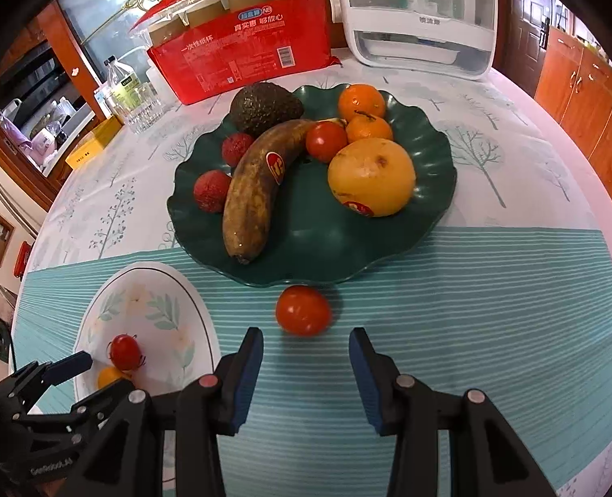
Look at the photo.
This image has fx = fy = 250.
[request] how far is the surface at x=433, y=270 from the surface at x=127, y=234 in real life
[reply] Around 292 millimeters, point to point.
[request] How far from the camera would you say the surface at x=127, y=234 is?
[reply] Looks like 221 millimeters.
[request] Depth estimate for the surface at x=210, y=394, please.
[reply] Approximately 65 millimeters.
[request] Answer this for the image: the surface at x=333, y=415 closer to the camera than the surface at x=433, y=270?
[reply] yes
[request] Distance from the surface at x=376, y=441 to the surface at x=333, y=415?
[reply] ~30 millimeters
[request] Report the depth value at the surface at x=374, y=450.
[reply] It's 98 millimeters away.
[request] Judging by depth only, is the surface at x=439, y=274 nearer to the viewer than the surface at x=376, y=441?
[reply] no
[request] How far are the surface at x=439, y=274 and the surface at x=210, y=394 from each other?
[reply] Best guess: 144 millimeters.
